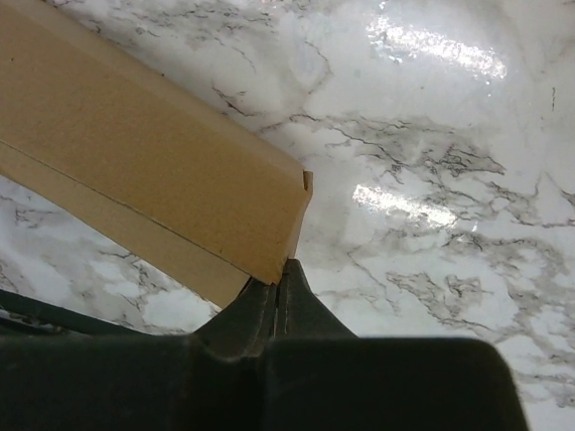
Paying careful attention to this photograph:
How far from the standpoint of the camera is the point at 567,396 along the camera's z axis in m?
0.30

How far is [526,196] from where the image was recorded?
9.64 inches

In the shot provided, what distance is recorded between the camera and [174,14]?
0.22m

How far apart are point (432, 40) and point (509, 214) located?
121 mm

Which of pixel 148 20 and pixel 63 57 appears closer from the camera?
pixel 63 57

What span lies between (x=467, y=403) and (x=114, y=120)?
0.16 meters

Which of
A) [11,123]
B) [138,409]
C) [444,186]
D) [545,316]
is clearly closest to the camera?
[138,409]

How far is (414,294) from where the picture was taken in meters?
0.28

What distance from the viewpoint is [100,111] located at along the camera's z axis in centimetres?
15.9

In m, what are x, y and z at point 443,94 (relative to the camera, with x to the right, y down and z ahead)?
(0.091, -0.070, 0.226)

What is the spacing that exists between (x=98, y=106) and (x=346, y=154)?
0.14 metres

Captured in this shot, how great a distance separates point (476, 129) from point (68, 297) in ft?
1.02

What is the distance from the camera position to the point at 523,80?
8.63 inches

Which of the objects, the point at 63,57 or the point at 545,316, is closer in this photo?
the point at 63,57

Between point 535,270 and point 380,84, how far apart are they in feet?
0.55

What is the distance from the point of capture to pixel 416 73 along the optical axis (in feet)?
0.73

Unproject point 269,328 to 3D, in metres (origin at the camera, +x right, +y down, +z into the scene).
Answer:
(-0.004, 0.024, 0.084)

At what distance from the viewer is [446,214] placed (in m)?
0.25

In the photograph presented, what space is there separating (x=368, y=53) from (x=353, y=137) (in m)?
0.05

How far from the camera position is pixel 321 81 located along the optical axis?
0.23 metres

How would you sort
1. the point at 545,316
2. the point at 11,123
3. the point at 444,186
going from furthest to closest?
the point at 545,316
the point at 444,186
the point at 11,123

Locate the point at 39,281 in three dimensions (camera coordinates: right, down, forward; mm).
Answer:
(-187, 50, 301)

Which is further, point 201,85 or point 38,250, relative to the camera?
point 38,250
